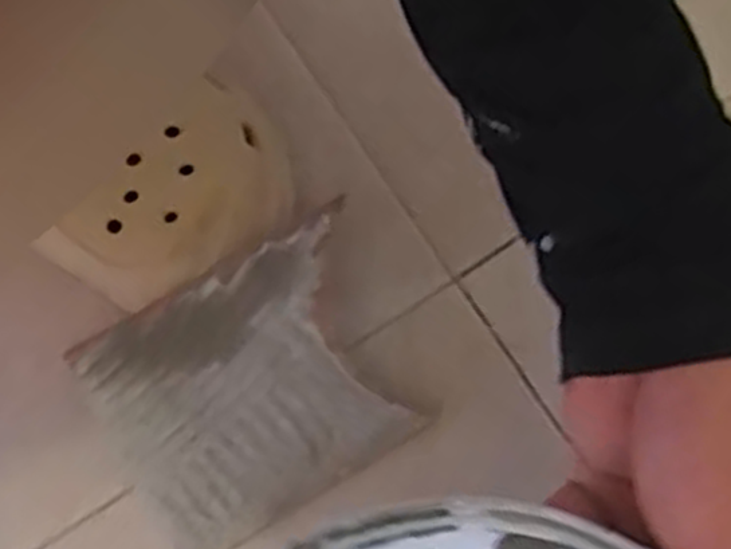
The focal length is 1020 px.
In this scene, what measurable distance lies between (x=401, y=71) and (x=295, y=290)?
120 mm

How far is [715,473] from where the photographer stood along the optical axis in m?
0.256

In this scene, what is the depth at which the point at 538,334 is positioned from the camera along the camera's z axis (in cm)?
46.5

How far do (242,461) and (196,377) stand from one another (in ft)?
0.137

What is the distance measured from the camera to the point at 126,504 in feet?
1.549

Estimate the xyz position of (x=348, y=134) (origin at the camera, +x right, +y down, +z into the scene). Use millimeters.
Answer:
(-8, -71, 516)

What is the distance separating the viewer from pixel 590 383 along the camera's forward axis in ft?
0.935

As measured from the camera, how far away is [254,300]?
1.436 ft

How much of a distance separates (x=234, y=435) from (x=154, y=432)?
0.032m

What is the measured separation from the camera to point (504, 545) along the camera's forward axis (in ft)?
0.908

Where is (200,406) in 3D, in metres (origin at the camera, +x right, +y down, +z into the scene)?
(-0.068, 0.054, 0.445)

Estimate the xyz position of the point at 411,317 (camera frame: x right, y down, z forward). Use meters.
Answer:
(0.022, 0.020, 0.481)

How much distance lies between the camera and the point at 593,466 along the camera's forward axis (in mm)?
302

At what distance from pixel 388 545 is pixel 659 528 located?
71 mm

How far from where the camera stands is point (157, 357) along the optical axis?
1.431 feet

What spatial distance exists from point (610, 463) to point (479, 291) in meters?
0.184

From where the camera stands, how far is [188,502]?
0.451 metres
